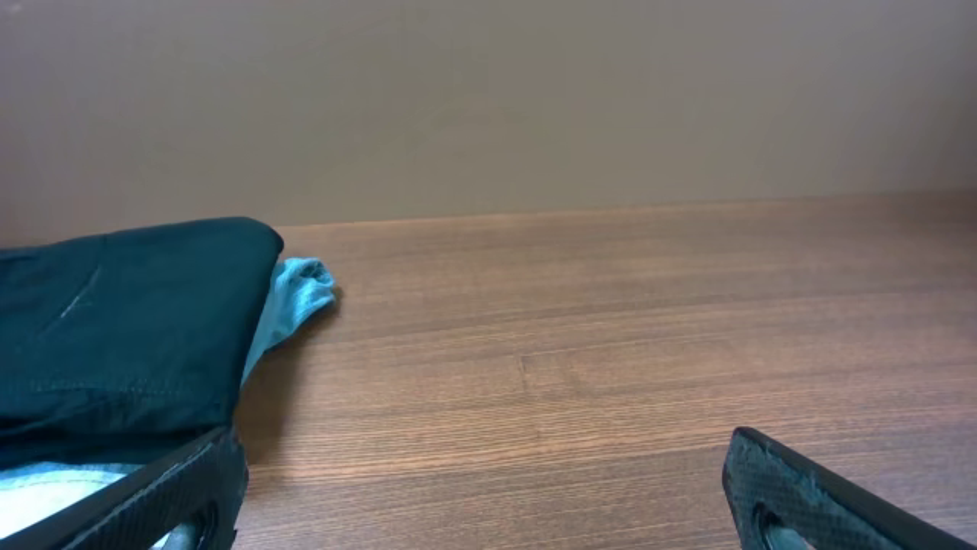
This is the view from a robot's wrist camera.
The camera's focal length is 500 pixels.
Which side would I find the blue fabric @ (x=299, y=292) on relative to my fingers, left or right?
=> Left.
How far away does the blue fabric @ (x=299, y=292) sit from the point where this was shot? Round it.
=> 16 inches.
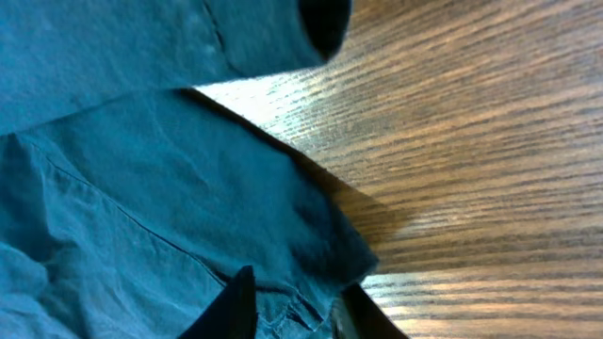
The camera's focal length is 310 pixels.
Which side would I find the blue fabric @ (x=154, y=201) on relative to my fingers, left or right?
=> Left.
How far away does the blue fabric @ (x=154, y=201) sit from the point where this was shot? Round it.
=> 5 inches.
